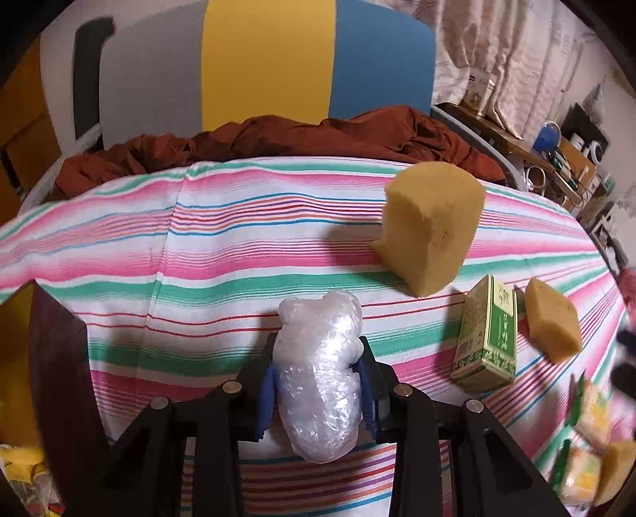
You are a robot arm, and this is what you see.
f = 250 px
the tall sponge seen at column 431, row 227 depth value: 102mm.
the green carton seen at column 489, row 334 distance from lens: 107mm.
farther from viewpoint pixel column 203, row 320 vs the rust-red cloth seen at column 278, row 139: The rust-red cloth seen at column 278, row 139.
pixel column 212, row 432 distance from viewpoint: 55mm.
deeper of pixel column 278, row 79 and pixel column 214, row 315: Pixel column 278, row 79.
